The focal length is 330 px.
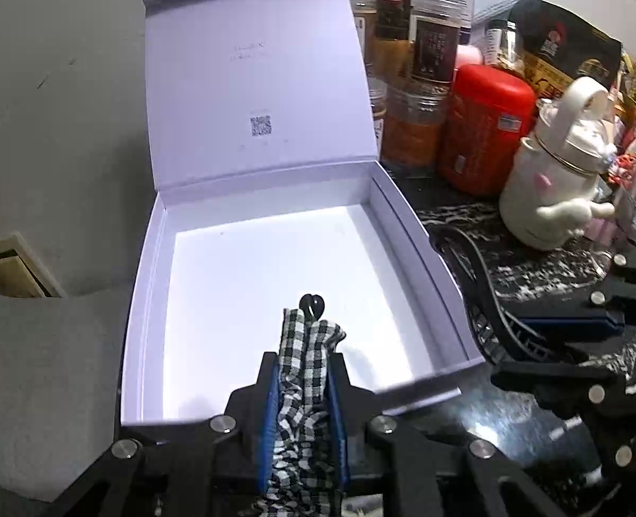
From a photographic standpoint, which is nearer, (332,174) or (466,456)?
(466,456)

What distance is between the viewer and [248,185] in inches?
12.02

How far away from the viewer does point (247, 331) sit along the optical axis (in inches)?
9.72

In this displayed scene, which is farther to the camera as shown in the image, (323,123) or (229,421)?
(323,123)

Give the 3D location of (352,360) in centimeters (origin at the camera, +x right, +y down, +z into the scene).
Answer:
(2.6, 7.6, 23.3)

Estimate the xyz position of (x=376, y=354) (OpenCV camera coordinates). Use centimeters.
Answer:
(4.5, 7.2, 23.6)

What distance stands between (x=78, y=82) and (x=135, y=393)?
48.8 cm

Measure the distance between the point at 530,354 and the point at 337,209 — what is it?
10.27 inches

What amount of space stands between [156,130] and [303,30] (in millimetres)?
181

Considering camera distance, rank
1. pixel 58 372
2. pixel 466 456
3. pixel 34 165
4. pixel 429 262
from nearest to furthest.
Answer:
1. pixel 466 456
2. pixel 429 262
3. pixel 34 165
4. pixel 58 372

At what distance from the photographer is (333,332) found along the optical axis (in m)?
0.114

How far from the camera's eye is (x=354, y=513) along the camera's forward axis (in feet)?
0.478

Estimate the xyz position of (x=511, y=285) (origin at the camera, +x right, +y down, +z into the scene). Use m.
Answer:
(0.192, 0.025, 0.281)

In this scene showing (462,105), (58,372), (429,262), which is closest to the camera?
(429,262)

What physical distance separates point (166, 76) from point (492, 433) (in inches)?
16.70

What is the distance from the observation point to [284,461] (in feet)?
0.291

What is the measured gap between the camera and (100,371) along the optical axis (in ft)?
1.607

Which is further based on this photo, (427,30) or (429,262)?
(427,30)

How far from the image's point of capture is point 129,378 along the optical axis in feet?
0.531

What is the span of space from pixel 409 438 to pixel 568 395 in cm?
7.7

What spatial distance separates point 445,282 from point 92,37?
555 mm

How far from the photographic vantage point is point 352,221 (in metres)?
0.333

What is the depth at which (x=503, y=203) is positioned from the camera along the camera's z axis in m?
0.323
